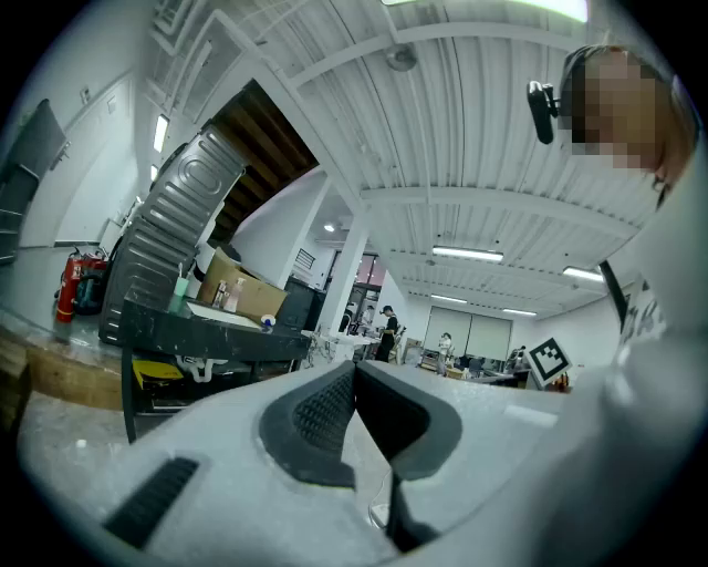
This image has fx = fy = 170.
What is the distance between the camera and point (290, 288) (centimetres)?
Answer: 189.5cm
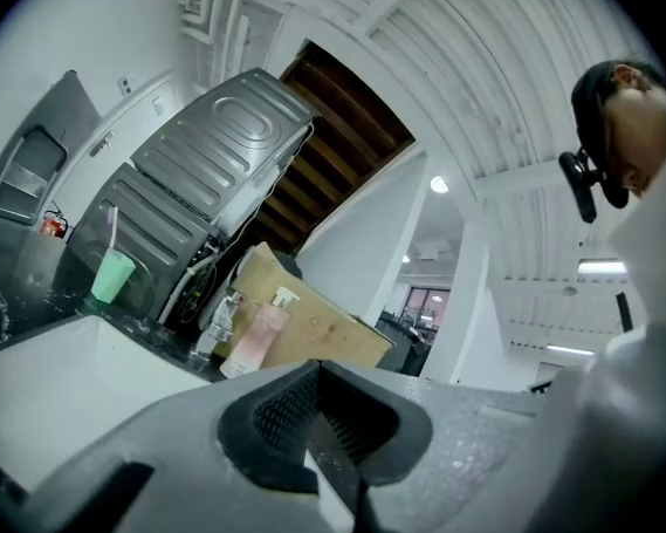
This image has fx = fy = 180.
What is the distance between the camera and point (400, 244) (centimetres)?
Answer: 104.0cm
